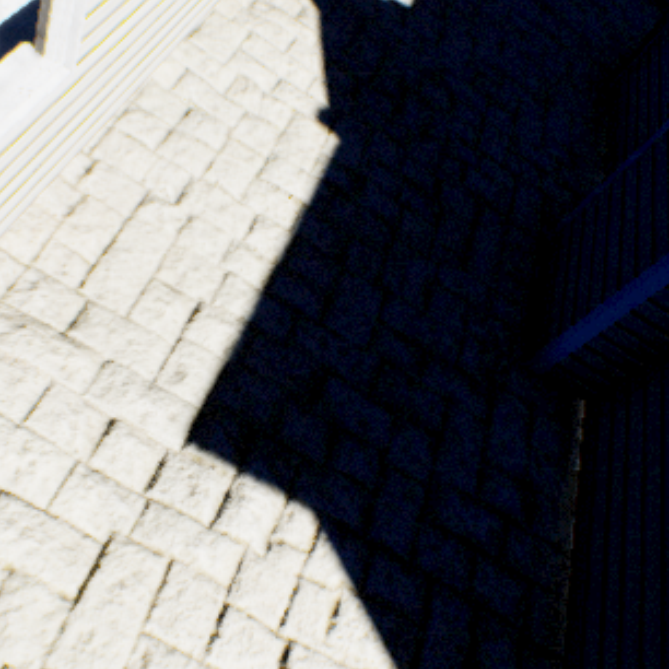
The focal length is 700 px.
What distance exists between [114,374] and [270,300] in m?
1.46

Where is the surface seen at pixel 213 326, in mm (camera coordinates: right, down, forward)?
(-909, -43, 5085)

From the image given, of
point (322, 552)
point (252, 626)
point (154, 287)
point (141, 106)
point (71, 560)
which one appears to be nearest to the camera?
point (71, 560)

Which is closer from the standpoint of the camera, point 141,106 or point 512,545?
point 512,545

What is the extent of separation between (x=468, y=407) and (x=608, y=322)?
4.25ft

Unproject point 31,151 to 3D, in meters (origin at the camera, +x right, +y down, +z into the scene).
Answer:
(-1.95, -1.16, 4.41)

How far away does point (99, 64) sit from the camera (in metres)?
4.83

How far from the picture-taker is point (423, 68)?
8.57m

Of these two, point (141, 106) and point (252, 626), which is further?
point (141, 106)

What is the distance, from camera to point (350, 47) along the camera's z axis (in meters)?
8.11

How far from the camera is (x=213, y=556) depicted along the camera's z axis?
13.5 ft

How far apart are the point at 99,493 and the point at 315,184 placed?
3.61 meters

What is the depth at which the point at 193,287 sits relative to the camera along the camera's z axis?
17.1 feet

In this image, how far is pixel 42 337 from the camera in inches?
173

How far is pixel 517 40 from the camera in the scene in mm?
10159

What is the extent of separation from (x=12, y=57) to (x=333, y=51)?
139 inches

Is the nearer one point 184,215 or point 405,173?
point 184,215

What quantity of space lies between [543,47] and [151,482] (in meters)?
8.85

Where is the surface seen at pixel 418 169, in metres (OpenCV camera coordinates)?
(0.81, -1.65, 7.40)

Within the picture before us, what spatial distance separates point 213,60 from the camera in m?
6.84

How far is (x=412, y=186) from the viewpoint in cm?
718

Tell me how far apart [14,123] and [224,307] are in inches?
75.6

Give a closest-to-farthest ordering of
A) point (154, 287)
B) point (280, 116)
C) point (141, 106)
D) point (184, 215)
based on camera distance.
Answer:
point (154, 287) → point (184, 215) → point (141, 106) → point (280, 116)
